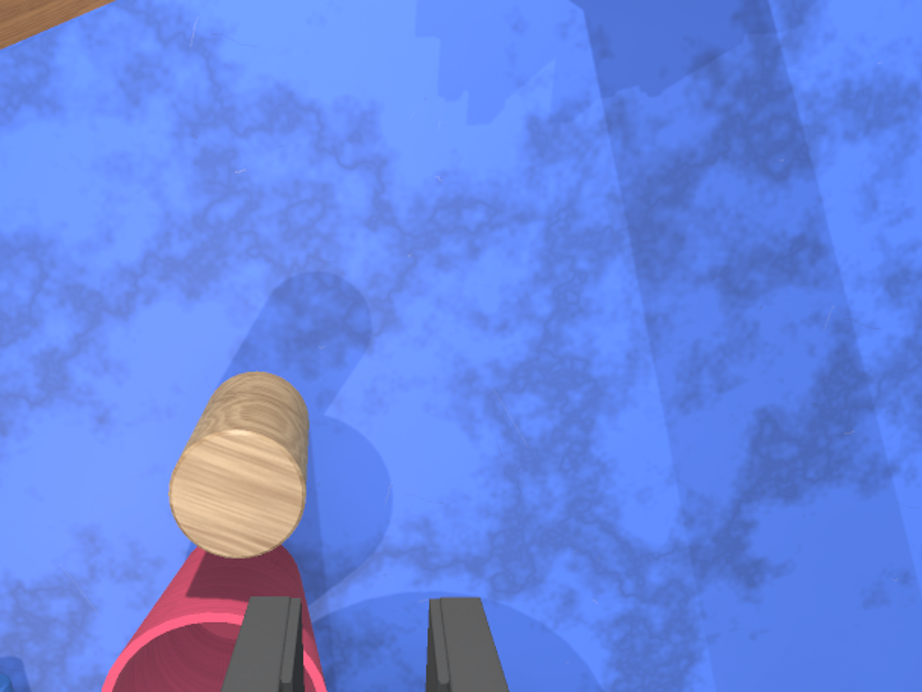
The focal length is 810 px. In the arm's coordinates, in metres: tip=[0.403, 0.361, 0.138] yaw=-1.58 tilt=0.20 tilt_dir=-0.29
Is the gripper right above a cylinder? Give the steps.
Cylinder: pixel (244, 468)
Spot straight below the gripper: (337, 368)
Offset right in the image: about -0.028 m
Offset up in the image: about -0.012 m
Image right, in the arm's axes = (cos(yaw), sin(yaw)) = (cos(-1.58), sin(-1.58)) = (-0.009, -1.000)
Image up, in the arm's axes = (-sin(yaw), cos(yaw)) = (1.000, -0.009)
Move = offset right * image right + offset up * image up = -0.028 * (-0.009, -1.000) + (-0.012) * (1.000, -0.009) = (-0.012, 0.028) m
Target = tip + move = (0.403, 0.361) + (-0.012, 0.028) = (0.391, 0.389) m
Distance to move = sqrt((-0.012)^2 + 0.028^2) = 0.030 m
Lined up (within 0.02 m)? 0.030 >= 0.02, so no
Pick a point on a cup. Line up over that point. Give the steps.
Cup: pixel (202, 653)
Spot straight below the gripper: (337, 368)
Offset right in the image: about -0.053 m
Offset up in the image: about -0.107 m
Image right, in the arm's axes = (cos(yaw), sin(yaw)) = (cos(-1.58), sin(-1.58)) = (-0.009, -1.000)
Image up, in the arm's axes = (-sin(yaw), cos(yaw)) = (1.000, -0.009)
Move = offset right * image right + offset up * image up = -0.053 * (-0.009, -1.000) + (-0.107) * (1.000, -0.009) = (-0.107, 0.054) m
Target = tip + move = (0.403, 0.361) + (-0.107, 0.054) = (0.296, 0.415) m
Distance to move = sqrt((-0.107)^2 + 0.054^2) = 0.120 m
Lined up to begin with (within 0.02 m)? 0.120 >= 0.02, so no
